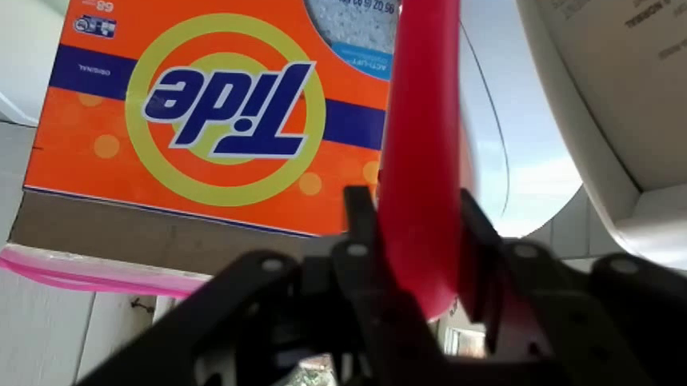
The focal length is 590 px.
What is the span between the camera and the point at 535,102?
398 millimetres

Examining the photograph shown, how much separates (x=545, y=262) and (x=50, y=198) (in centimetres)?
31.2

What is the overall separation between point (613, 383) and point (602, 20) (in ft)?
0.673

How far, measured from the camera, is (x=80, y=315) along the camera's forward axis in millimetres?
1222

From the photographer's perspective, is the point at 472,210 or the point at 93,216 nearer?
the point at 472,210

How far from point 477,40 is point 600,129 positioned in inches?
5.34

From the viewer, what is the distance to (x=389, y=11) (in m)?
0.415

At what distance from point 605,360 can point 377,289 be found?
3.7 cm

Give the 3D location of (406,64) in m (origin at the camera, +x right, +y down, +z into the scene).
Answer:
(0.016, -0.034, 0.155)

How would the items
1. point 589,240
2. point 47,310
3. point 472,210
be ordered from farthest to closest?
1. point 47,310
2. point 589,240
3. point 472,210

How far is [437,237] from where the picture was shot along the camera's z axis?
147mm

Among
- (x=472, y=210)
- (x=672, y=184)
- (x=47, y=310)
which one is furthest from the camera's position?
(x=47, y=310)

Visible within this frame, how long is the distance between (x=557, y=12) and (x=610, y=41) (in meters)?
0.032

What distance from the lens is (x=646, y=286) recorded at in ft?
0.390

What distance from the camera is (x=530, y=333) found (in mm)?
105

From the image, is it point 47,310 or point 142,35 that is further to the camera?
point 47,310

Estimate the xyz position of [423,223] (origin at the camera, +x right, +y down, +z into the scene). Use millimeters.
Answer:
(19, 7, 147)

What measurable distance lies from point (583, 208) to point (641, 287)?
28.11 inches

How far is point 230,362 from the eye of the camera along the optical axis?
10.1 centimetres

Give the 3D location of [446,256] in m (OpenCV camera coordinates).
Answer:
(0.025, 0.015, 0.147)

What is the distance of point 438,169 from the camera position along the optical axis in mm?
149

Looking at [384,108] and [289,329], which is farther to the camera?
[384,108]

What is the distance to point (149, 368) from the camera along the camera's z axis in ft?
0.296
